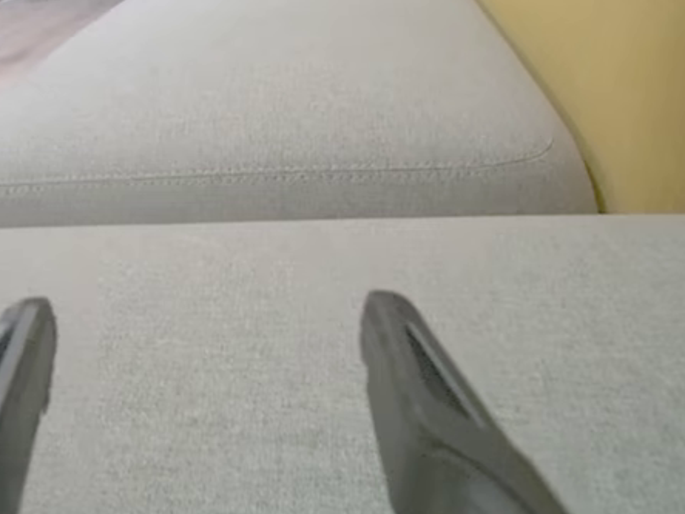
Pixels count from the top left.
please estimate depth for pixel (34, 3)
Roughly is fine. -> 341 centimeters
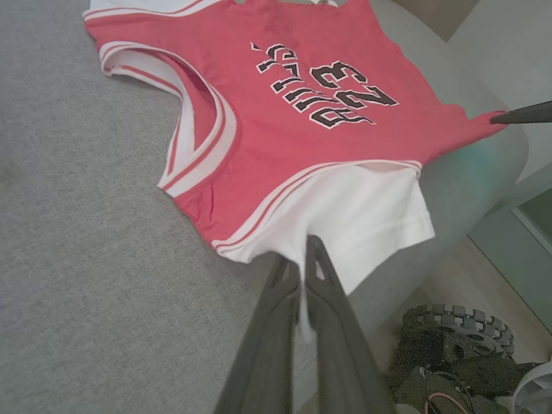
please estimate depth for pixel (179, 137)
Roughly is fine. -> 23 centimeters
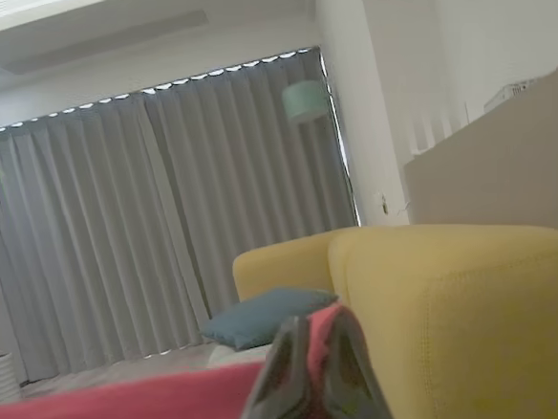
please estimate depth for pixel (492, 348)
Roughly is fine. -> 54 centimeters
